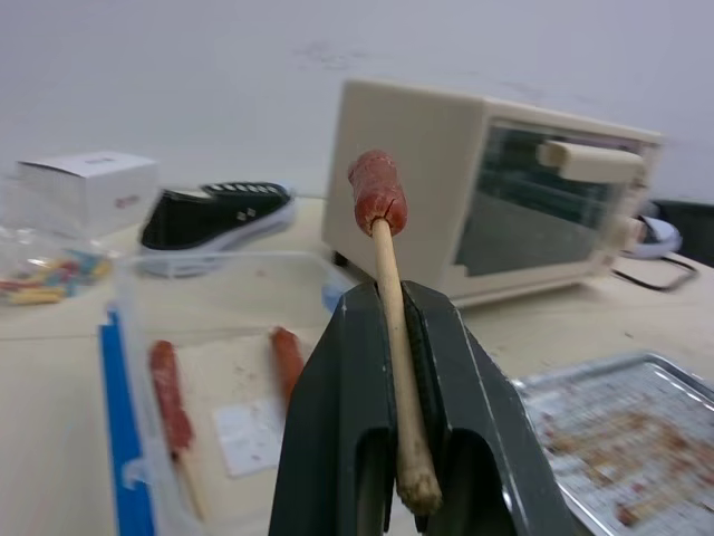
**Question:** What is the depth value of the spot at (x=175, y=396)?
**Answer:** Estimated at 23.9cm.

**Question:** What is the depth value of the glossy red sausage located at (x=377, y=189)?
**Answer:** Estimated at 12.6cm.

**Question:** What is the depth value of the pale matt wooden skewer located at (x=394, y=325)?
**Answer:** Estimated at 7.9cm.

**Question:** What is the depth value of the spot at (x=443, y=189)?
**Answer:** Estimated at 35.6cm.

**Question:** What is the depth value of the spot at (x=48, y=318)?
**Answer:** Estimated at 31.3cm.

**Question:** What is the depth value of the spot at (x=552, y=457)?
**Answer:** Estimated at 25.5cm.

